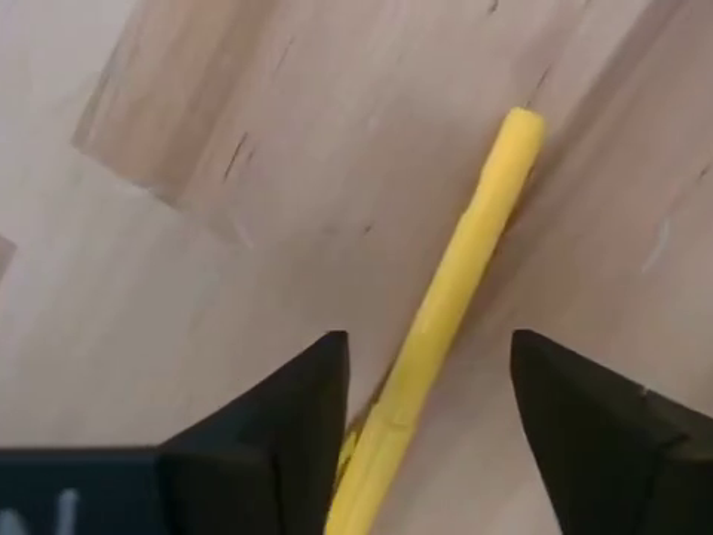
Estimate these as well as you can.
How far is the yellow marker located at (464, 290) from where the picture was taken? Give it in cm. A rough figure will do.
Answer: 11 centimetres, roughly.
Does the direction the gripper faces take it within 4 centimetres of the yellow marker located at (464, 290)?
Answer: yes
